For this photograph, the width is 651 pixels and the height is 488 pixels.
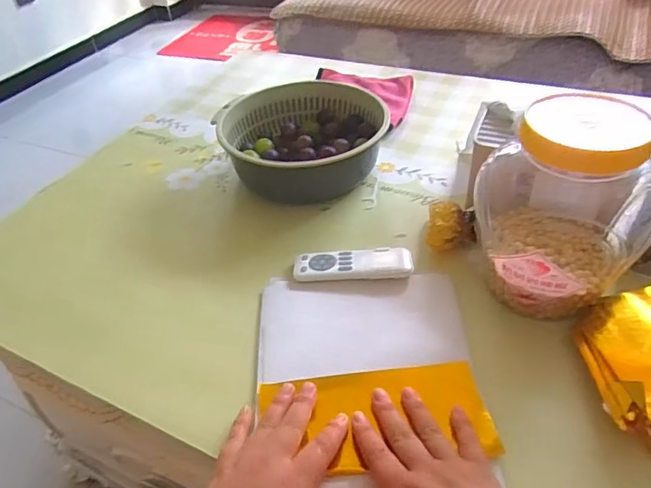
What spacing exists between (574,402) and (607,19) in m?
1.126

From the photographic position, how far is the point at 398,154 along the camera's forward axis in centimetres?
75.8

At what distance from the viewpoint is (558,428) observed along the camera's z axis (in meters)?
0.428

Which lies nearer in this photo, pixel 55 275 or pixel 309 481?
pixel 309 481

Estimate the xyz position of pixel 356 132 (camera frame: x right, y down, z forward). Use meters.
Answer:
(0.045, -0.160, 0.738)

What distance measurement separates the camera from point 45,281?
52.9cm

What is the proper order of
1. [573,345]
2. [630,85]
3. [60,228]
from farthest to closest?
1. [630,85]
2. [60,228]
3. [573,345]

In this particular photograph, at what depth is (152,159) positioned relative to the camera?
0.777m

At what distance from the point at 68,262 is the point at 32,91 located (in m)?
2.285

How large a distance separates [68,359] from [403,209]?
0.414 metres

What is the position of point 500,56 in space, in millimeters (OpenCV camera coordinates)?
(421, -454, 1259)

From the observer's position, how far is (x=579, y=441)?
1.374 feet

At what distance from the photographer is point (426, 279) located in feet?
1.782

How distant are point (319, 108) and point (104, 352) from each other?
0.467 metres

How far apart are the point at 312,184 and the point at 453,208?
0.602 feet

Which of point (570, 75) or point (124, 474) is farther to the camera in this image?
point (570, 75)

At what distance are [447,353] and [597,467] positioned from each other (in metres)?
0.140

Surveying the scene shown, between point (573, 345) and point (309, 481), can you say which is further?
point (573, 345)

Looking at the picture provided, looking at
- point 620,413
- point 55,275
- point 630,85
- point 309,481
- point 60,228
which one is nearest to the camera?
point 309,481

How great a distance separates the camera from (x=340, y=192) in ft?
2.234

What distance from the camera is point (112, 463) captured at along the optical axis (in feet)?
2.313

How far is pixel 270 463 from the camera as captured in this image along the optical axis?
0.360 meters

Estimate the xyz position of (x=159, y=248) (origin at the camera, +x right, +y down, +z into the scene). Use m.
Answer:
(-0.201, 0.005, 0.607)
